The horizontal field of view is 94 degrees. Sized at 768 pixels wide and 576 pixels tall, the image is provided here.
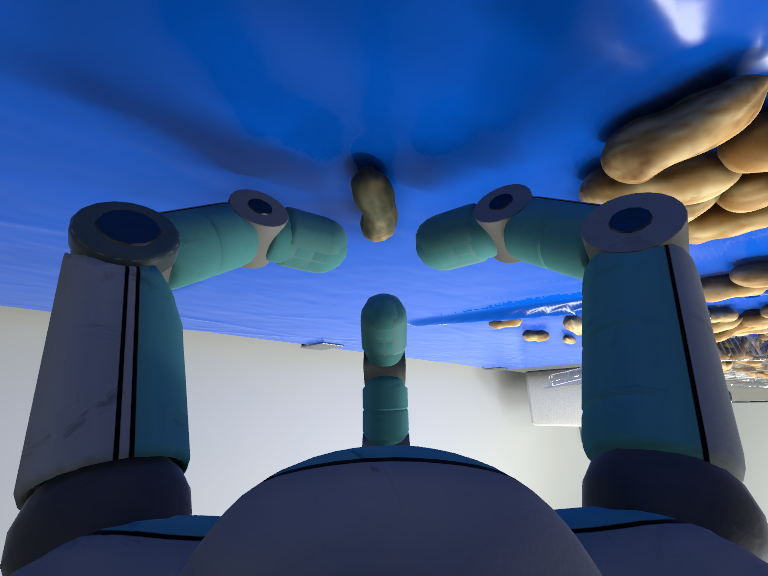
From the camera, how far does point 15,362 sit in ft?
1.132

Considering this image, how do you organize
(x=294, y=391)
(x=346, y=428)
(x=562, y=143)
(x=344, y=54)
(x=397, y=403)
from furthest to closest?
(x=346, y=428)
(x=294, y=391)
(x=397, y=403)
(x=562, y=143)
(x=344, y=54)

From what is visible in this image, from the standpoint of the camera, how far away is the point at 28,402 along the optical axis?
0.346m

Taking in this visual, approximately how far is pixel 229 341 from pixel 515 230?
0.481 metres

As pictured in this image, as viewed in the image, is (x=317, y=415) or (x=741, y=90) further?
(x=317, y=415)

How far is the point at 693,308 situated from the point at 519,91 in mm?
75

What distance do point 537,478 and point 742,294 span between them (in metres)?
1.108

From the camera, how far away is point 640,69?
99 mm

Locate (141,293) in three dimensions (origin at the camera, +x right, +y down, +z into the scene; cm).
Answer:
(-5.1, 0.1, 7.5)

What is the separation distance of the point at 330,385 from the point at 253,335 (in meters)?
0.212

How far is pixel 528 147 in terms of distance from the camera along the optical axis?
12.9 cm

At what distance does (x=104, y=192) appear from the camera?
0.150m

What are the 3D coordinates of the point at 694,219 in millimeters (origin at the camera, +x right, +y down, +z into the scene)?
(137, -30, 157)

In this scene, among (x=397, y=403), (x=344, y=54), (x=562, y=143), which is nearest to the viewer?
(x=344, y=54)

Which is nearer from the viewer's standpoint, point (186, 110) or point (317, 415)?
point (186, 110)

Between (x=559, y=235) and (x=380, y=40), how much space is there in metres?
0.069

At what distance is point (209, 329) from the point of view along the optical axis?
41.2 centimetres

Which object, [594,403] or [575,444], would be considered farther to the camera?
[575,444]

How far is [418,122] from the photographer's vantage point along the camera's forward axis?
117 mm

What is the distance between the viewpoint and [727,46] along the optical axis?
9.3 centimetres

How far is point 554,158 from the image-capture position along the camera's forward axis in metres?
0.134

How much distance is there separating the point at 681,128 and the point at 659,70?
0.017 m

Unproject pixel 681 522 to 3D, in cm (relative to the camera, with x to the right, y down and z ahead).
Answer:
(3.9, 3.1, 4.7)
